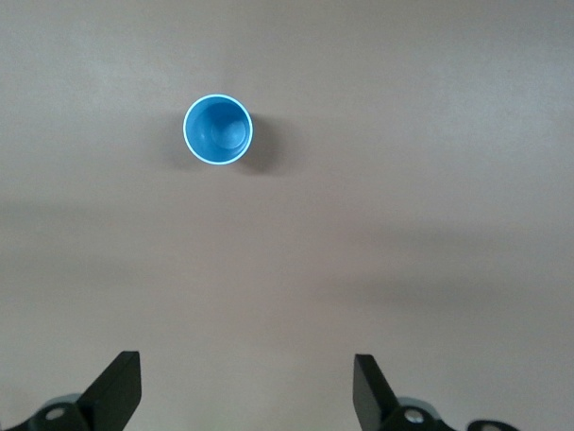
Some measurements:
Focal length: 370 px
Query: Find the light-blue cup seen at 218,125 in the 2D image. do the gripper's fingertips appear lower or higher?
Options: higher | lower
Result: lower
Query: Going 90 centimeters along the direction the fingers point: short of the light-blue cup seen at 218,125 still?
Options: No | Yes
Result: No
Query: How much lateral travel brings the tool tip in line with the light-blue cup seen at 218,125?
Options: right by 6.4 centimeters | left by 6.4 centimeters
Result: left by 6.4 centimeters
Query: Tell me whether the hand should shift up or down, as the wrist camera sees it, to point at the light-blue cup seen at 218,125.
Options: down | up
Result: up
